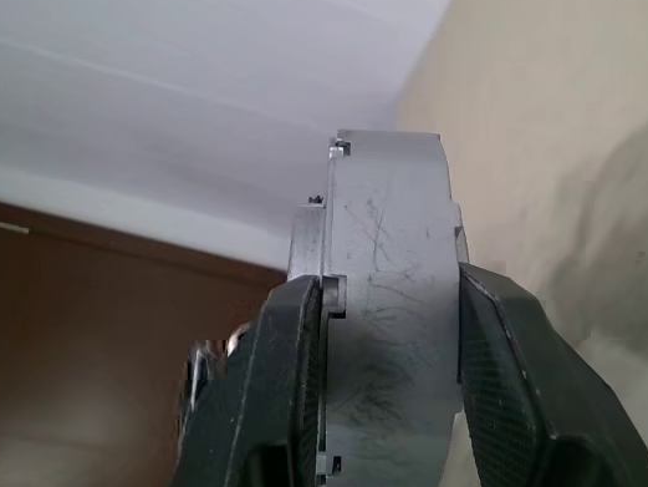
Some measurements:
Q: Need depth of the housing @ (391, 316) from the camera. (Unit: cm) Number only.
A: 9.1
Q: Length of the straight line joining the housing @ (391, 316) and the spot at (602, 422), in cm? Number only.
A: 4.0
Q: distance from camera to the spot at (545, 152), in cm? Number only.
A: 30.3
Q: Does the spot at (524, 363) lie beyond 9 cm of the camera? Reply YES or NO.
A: NO
